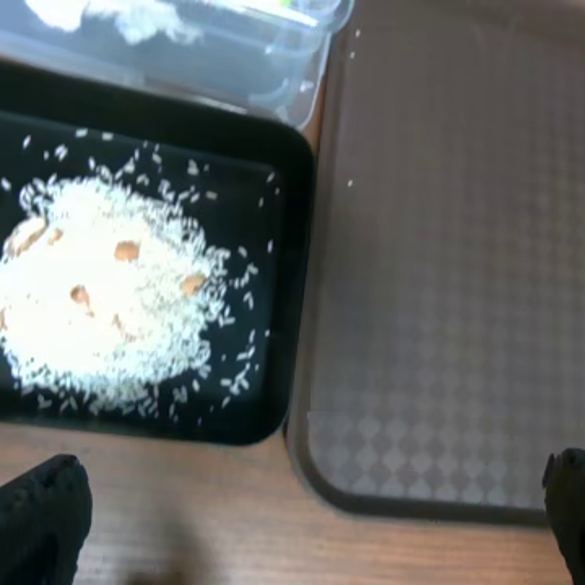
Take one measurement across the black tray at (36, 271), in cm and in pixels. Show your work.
Actual size ≈ 19.0 cm
Edges: (22, 421), (56, 75)
Size in pixels = √((56 - 22)² + (421 - 75)²) = 348 px
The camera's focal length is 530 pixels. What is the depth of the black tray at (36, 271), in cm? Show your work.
Distance from the camera = focal length × actual size / size in pixels = 530 × 19.0 / 348 = 28.9 cm
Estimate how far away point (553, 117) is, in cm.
41.5
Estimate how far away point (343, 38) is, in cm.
38.1
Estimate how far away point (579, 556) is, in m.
0.09
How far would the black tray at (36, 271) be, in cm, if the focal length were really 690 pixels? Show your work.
Distance from the camera = focal length × actual size / size in pixels = 690 × 19.0 / 348 = 37.7 cm
